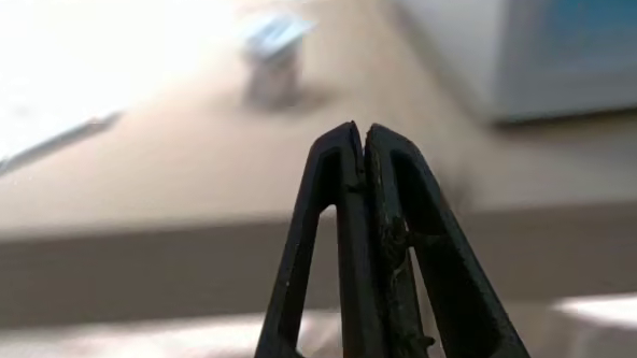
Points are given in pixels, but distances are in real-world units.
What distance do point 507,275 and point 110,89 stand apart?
389 mm

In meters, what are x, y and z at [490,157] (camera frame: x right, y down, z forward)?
(0.129, -0.016, 0.535)

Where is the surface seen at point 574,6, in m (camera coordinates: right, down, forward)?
(0.232, -0.157, 0.647)

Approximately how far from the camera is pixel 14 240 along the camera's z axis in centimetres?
46.5

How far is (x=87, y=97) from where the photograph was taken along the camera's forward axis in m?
0.618

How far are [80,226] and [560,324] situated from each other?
0.527 m

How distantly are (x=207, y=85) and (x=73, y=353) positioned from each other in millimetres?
353

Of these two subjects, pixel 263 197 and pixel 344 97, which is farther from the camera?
pixel 344 97

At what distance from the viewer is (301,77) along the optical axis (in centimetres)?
66.1

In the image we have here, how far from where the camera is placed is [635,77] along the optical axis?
55.7 centimetres

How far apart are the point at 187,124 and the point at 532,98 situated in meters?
0.279

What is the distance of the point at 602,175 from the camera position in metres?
0.510

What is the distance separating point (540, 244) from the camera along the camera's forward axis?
1.656 feet

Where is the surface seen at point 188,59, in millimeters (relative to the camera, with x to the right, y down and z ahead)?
(-132, -120, 706)

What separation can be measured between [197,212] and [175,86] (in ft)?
0.698

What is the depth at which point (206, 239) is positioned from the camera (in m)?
0.480

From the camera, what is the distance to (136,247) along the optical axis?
0.477 meters

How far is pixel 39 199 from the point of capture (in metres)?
0.498

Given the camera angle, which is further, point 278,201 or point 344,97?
point 344,97

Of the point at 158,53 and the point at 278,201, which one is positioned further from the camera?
the point at 158,53

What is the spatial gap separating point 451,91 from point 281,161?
0.180 meters
